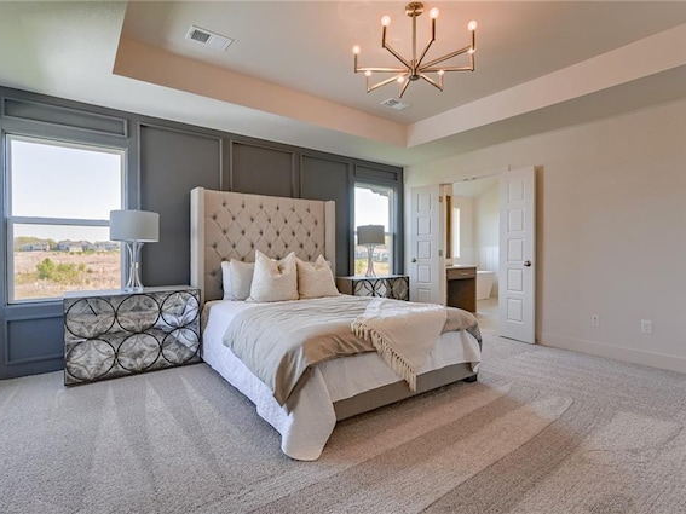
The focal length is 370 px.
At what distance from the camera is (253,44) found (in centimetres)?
293

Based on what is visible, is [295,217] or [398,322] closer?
[398,322]

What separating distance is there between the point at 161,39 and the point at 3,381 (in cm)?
310

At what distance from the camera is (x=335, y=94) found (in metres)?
3.90

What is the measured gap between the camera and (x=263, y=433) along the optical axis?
223 cm

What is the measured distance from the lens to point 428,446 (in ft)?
6.85

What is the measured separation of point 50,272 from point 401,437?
134 inches

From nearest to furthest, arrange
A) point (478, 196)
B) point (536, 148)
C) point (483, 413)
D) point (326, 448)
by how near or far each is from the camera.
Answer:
point (326, 448)
point (483, 413)
point (536, 148)
point (478, 196)

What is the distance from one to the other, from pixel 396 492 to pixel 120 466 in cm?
140

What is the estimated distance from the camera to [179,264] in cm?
400

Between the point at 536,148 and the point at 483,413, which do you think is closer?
the point at 483,413

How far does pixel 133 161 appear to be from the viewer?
12.1ft

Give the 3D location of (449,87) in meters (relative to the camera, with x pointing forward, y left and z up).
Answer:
(3.70, -1.07, 1.70)

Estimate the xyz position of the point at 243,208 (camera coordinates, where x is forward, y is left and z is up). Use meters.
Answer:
(4.18, 1.14, 0.55)

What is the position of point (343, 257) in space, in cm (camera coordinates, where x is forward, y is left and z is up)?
(538, 0, 0)

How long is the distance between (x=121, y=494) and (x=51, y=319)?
239cm

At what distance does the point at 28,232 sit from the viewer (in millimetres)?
3263

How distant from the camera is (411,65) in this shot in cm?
245

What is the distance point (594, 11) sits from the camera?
100 inches

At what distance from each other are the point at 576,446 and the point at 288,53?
3437 mm

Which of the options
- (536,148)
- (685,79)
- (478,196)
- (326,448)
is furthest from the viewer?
(478,196)

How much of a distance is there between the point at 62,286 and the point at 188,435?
227 centimetres
